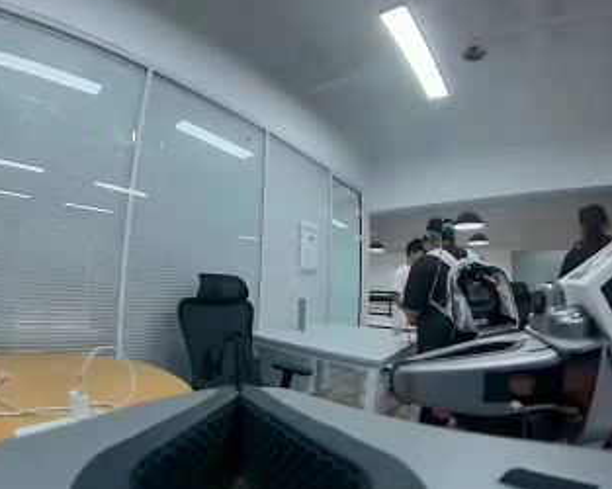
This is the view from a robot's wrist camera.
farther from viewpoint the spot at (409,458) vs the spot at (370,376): the spot at (370,376)
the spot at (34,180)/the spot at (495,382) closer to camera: the spot at (495,382)
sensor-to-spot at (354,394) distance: 272.5 cm
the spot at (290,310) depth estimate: 242.5 cm
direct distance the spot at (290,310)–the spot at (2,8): 275.7 cm
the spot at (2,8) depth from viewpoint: 71.3 cm
